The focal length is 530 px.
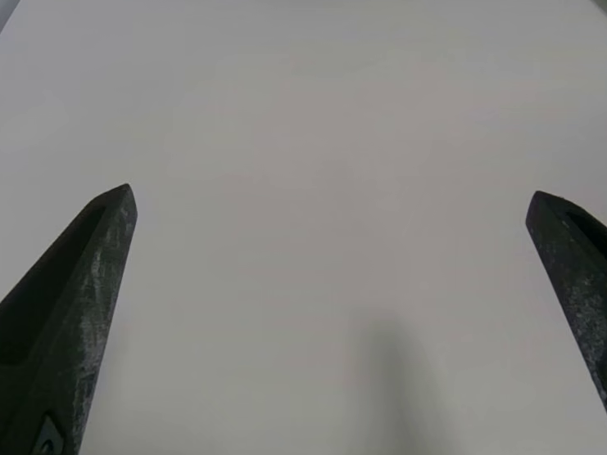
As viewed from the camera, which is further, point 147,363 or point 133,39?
point 133,39

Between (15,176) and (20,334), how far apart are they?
253 millimetres

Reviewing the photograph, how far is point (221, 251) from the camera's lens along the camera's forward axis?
23.1 centimetres

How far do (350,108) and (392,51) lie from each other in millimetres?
57

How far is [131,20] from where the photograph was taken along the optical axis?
15.73 inches

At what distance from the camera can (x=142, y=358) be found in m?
0.203

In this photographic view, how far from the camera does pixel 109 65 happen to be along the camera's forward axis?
359mm

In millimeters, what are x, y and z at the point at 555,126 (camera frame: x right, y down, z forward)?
(117, -47, 247)

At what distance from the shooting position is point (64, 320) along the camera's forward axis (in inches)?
3.18

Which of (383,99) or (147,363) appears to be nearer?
(147,363)

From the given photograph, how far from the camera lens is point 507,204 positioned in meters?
0.222

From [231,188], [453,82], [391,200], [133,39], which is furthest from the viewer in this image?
[133,39]

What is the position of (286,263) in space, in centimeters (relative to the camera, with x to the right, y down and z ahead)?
(-0.7, 1.5, 22.1)

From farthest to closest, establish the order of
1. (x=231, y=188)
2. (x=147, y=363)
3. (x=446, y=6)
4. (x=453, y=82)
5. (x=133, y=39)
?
(x=133, y=39) → (x=446, y=6) → (x=453, y=82) → (x=231, y=188) → (x=147, y=363)

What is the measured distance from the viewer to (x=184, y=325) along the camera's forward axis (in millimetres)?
210

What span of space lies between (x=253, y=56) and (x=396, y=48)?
90 millimetres

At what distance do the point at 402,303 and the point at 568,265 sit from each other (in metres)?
0.097

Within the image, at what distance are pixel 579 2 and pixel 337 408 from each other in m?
0.277

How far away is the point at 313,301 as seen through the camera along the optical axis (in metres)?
0.207

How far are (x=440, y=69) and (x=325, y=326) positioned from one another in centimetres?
16.8

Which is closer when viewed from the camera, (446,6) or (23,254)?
(23,254)

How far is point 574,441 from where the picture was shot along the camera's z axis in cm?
16.0

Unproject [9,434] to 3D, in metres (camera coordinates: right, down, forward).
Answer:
(-0.036, 0.025, 0.063)
